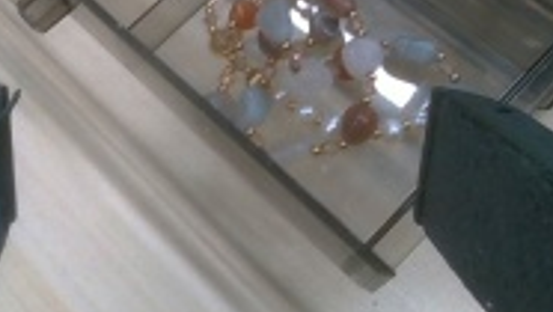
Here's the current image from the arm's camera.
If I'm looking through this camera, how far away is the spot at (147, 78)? 19.2cm
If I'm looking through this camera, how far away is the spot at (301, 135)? 15.1cm
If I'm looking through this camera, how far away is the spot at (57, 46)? 19.4cm
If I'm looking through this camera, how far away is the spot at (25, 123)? 18.4cm
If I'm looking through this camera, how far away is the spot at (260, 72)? 15.6cm
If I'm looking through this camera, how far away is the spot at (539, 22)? 21.2cm
